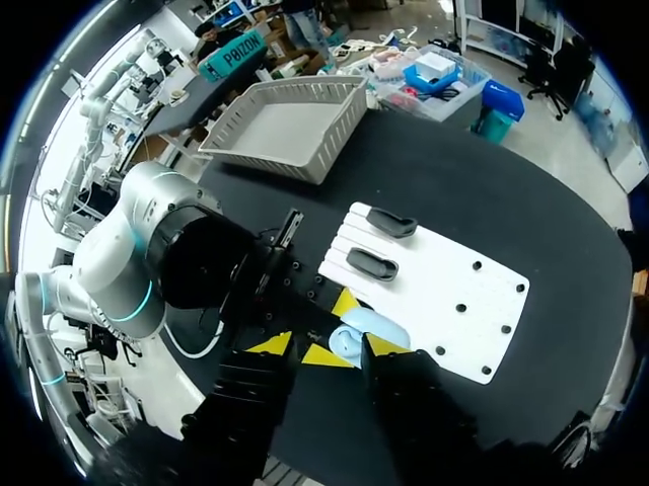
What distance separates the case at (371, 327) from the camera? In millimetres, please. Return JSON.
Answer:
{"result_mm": 122}
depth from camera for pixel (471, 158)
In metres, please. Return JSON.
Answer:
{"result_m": 0.280}
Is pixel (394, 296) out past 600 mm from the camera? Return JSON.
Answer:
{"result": false}
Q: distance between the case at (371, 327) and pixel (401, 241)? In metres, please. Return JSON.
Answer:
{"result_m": 0.183}
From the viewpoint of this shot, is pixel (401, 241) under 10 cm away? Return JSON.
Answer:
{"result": false}
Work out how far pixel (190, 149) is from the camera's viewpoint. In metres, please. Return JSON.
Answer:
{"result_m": 2.015}
